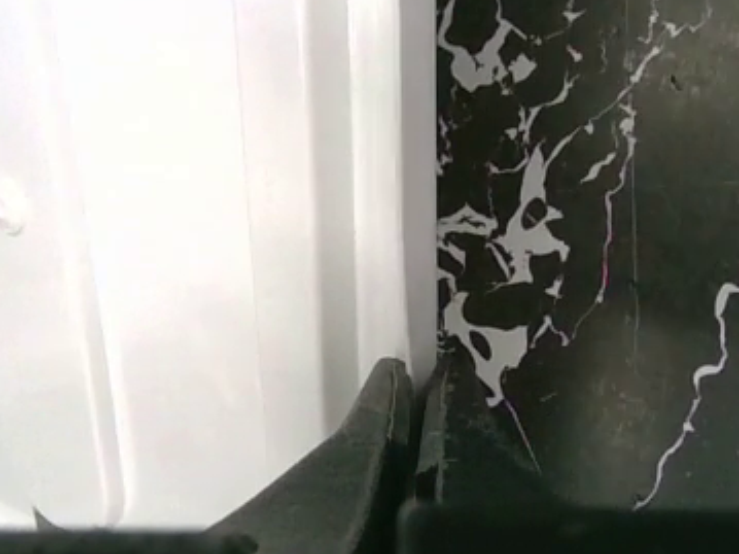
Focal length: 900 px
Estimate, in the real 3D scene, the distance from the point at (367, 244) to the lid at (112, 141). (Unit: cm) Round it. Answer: 6 cm
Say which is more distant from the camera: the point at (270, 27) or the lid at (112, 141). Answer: The lid at (112, 141)
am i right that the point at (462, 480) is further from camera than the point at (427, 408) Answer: No
